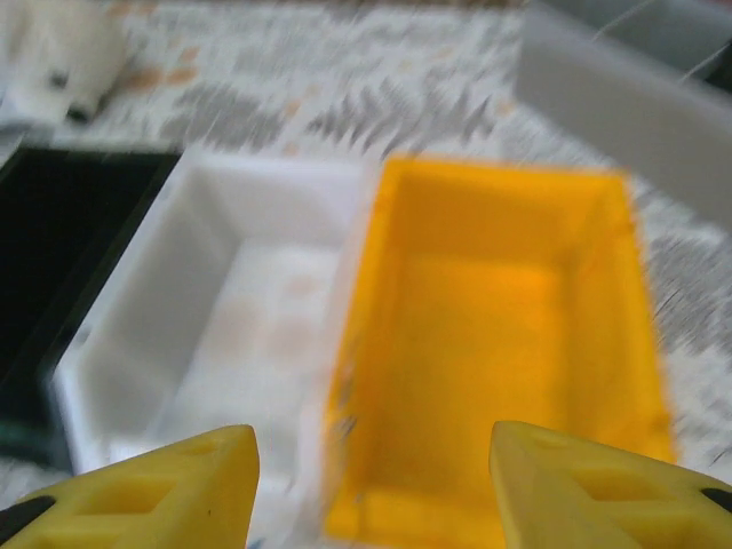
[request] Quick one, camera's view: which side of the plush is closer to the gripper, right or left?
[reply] right
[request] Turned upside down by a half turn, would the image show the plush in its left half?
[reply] no
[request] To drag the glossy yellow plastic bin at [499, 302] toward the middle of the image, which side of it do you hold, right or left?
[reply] left
